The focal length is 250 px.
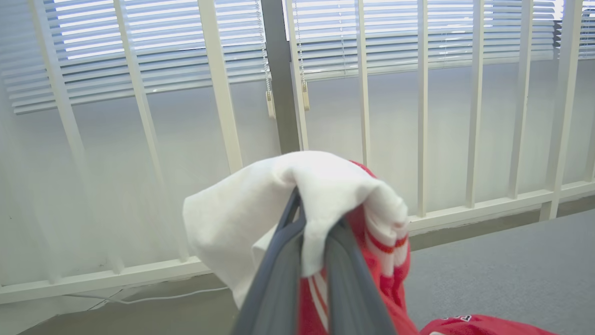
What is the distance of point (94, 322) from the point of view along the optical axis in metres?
0.72

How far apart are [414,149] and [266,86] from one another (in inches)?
22.68

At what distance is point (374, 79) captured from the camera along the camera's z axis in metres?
0.80

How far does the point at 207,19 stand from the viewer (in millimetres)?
594

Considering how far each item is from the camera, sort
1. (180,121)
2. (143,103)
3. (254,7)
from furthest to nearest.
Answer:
(180,121) > (254,7) > (143,103)

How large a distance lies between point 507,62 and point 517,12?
0.16m

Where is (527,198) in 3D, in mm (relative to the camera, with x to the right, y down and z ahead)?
(857, 116, 862)

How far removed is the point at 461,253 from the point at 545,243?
0.522ft

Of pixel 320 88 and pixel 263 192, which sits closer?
pixel 263 192

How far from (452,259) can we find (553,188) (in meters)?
0.85

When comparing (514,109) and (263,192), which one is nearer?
(263,192)

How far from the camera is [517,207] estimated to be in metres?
0.86

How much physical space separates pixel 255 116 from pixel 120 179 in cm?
51.3

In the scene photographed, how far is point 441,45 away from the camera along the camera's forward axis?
0.76m

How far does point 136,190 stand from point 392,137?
3.015 ft

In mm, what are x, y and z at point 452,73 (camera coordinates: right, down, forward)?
(527, -319, 810)

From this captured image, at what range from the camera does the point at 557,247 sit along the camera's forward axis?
1.322ft

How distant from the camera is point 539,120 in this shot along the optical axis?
881 mm

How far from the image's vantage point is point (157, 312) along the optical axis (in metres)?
0.75

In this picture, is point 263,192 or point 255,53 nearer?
point 263,192

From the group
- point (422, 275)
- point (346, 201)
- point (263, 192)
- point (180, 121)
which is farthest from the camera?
point (180, 121)

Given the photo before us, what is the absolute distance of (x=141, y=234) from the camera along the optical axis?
0.88m

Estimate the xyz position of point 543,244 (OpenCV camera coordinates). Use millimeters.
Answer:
(452, 141, 419)
